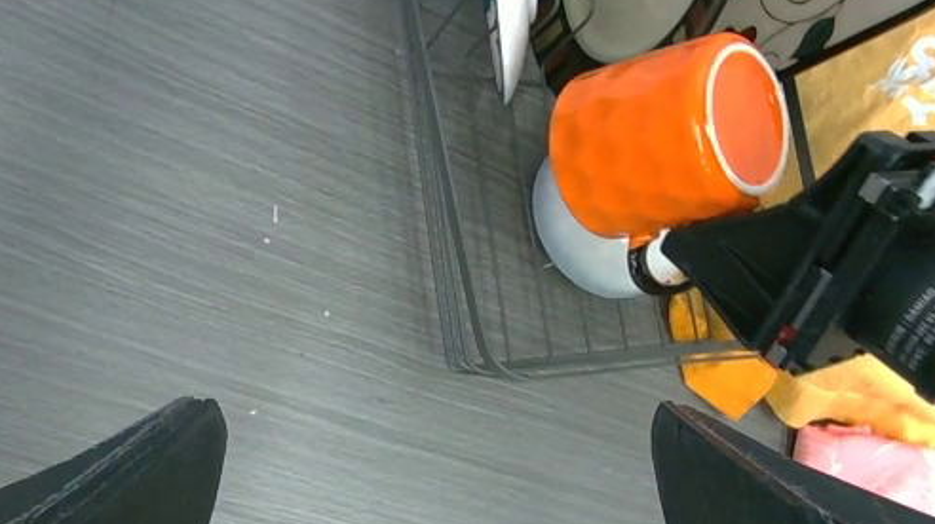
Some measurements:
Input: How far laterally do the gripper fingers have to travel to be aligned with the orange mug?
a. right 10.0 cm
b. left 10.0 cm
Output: a.
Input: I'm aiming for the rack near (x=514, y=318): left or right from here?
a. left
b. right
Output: b.
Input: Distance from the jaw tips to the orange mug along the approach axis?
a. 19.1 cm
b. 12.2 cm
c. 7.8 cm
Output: a.
